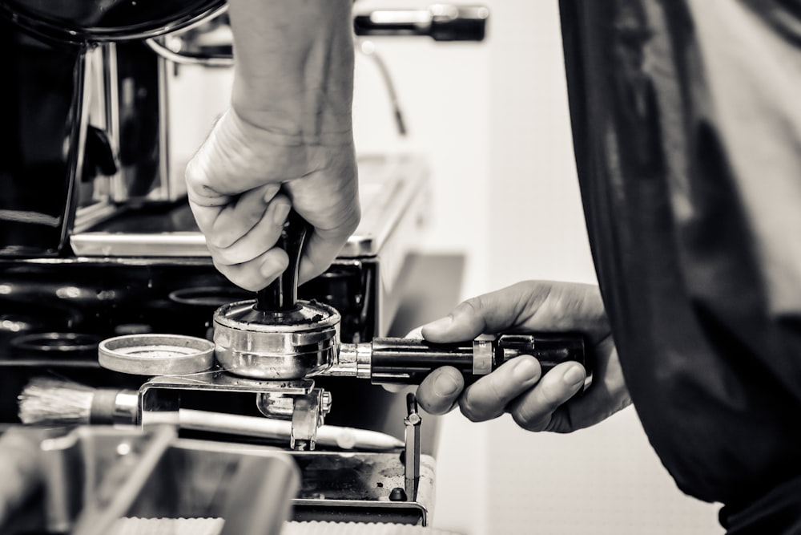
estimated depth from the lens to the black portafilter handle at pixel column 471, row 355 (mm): 781
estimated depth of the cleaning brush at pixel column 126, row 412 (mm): 771
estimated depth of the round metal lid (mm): 778
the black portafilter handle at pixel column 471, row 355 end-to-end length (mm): 118
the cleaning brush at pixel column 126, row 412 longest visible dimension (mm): 224
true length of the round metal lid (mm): 60
